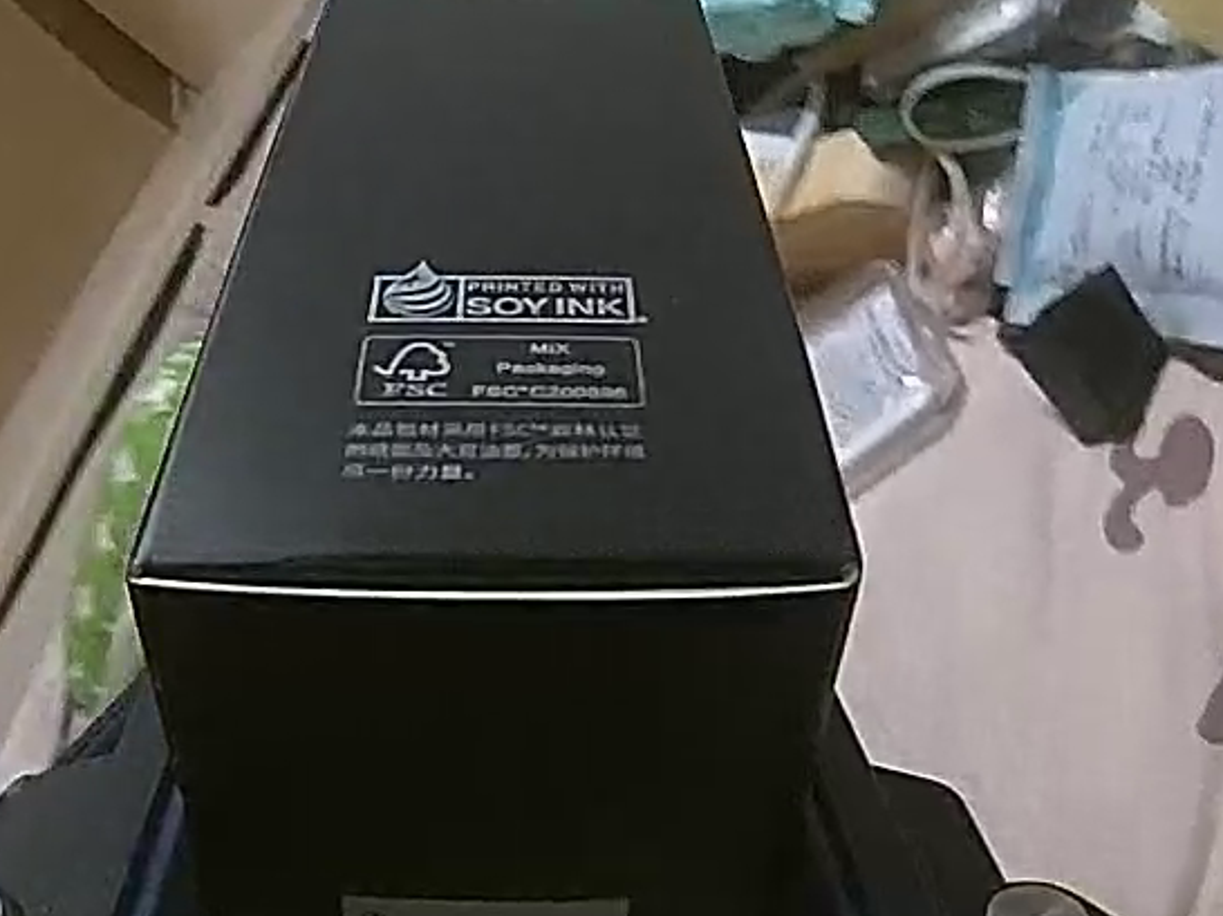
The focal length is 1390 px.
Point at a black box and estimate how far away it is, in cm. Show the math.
Position in the image: (500, 538)
Edges: (157, 492), (831, 676)
Span in pixels = √((831 - 157)² + (676 - 492)²) = 699 px
Actual span ≈ 4.1 cm
Distance from the camera = focal length · actual span / span in pixels = 1390 · 4.1 / 699 = 8.2 cm
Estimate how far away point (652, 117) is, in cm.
11.6
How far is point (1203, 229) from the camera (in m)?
0.274
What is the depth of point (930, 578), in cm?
30.4
